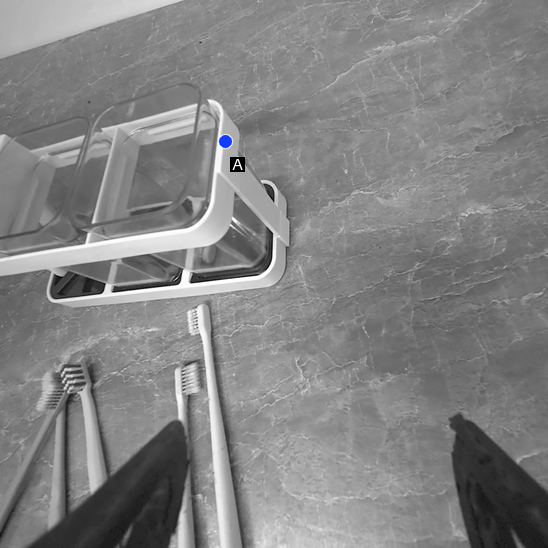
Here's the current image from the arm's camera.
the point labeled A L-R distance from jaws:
Left 0.053 m.
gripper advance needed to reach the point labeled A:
0.119 m.
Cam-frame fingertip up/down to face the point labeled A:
Up.
